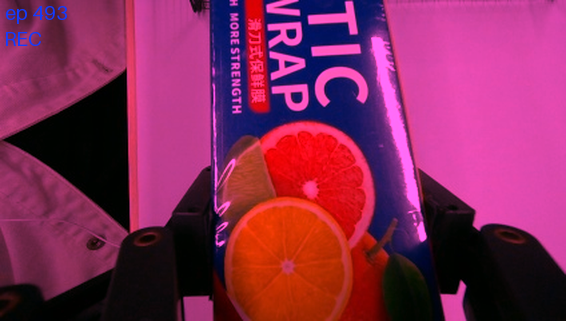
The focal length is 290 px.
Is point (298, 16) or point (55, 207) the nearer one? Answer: Point (298, 16)
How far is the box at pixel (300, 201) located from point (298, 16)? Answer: 5.5cm
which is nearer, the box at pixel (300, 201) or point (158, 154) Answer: The box at pixel (300, 201)
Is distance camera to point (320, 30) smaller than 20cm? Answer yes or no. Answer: Yes
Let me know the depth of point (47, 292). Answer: 29.3cm
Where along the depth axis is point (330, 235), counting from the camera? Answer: 7.2cm
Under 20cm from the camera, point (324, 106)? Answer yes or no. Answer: Yes
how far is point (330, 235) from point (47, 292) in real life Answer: 35.3cm
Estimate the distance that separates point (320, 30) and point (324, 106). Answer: 2.5cm
